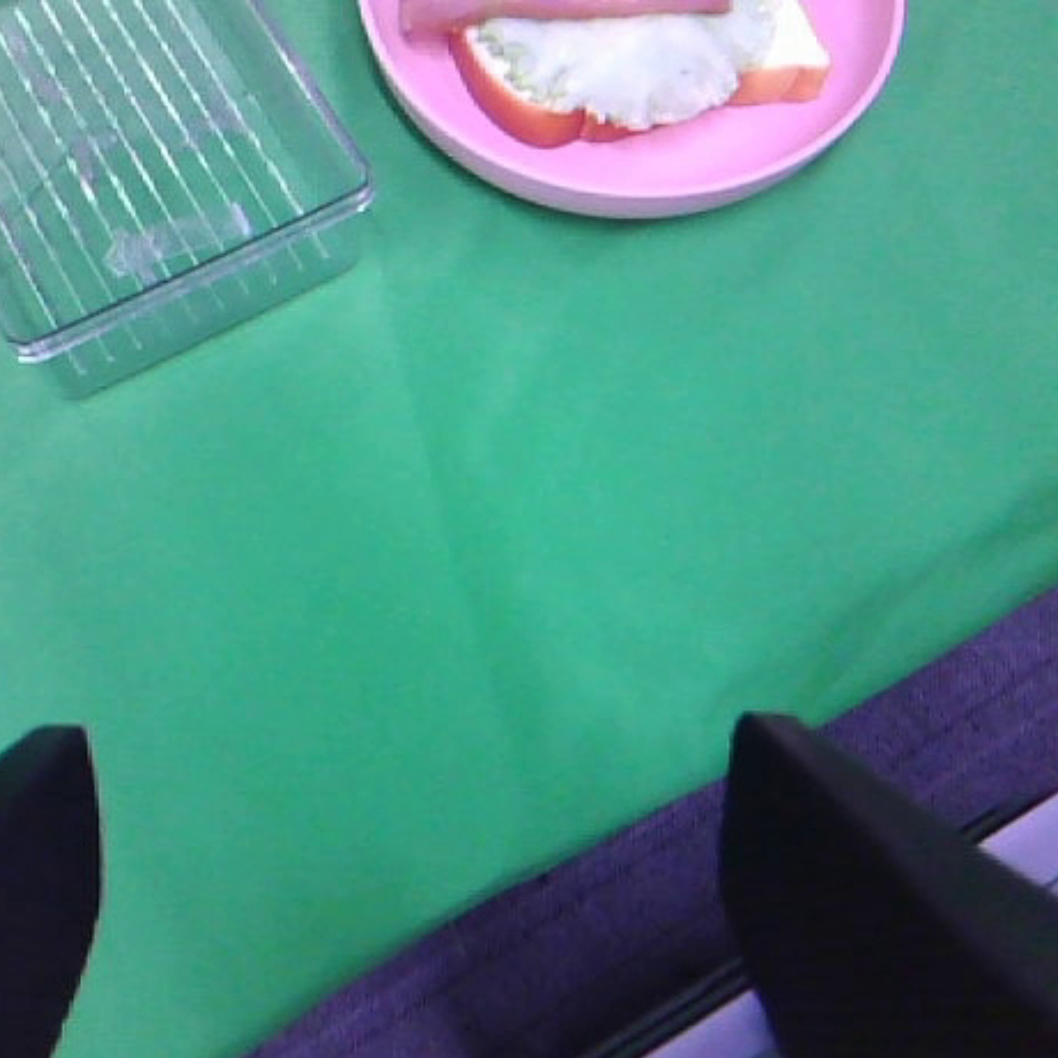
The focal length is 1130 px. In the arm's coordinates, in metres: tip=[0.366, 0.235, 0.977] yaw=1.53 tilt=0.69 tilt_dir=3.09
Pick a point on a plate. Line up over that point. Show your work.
Plate: pixel (704, 162)
Spot straight below the gripper: (377, 856)
Error right in the picture ≈ 0.119 m
Error up in the picture ≈ 0.256 m
Picture right, in the arm's axes = (cos(yaw), sin(yaw)) = (cos(1.53), sin(1.53)) = (0.041, 0.999)
Picture up, in the arm's axes = (-sin(yaw), cos(yaw)) = (-0.999, 0.041)
Move = error right × picture right + error up × picture up = 0.119 × (0.041, 0.999) + 0.256 × (-0.999, 0.041) = (-0.251, 0.129) m
Goal = tip + move = (0.366, 0.235) + (-0.251, 0.129) = (0.115, 0.364) m
Length of the move = √((-0.251)² + 0.129²) = 0.282 m
Lined up to begin with (within 0.02 m)? 0.282 ≥ 0.02, so no
